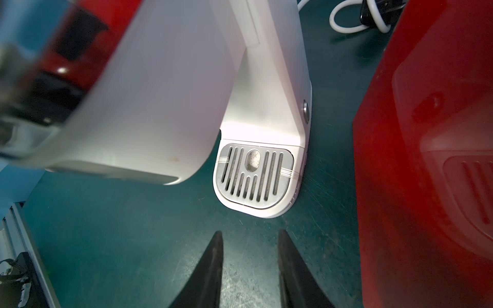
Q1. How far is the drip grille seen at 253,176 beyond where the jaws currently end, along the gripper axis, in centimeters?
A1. 11.7

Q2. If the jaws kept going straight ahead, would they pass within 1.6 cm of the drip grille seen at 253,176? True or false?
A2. false

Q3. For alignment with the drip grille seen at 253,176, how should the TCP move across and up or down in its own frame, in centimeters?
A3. right: 0.9 / down: 3.8

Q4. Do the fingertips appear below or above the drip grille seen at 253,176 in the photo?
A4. below

